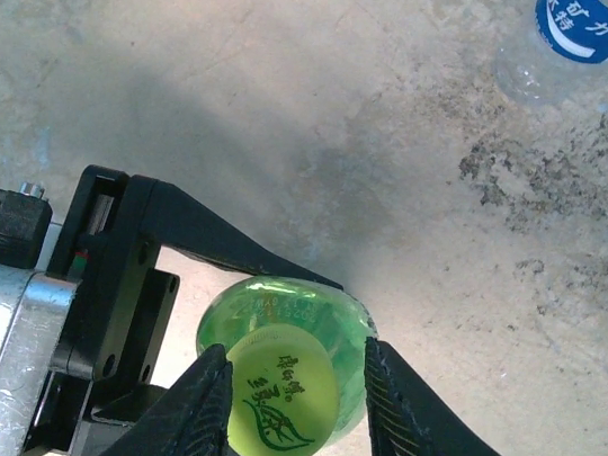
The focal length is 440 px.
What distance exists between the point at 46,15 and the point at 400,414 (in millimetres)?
417

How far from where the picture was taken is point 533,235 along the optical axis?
33.4 centimetres

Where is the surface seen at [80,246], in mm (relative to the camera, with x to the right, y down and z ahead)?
(-77, 6, 150)

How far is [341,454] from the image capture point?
313mm

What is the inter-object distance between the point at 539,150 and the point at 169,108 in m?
0.29

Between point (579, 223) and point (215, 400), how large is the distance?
340mm

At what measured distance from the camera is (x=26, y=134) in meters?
0.34

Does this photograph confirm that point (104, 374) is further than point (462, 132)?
No

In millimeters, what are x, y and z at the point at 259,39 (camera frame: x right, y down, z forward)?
(-36, -152, 351)

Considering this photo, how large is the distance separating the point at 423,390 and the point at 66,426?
0.447 feet

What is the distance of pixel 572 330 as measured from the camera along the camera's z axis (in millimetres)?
326

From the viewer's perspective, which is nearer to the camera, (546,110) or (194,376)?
(194,376)

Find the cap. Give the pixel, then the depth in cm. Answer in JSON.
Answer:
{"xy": [283, 404], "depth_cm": 10.2}

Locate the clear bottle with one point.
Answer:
(579, 10)

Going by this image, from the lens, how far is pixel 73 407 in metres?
0.15

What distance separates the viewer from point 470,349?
32.3 centimetres

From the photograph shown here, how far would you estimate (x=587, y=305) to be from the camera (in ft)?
1.08

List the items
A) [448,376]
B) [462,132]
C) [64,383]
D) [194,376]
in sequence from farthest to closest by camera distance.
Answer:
[462,132] → [448,376] → [64,383] → [194,376]

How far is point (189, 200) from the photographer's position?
156 millimetres
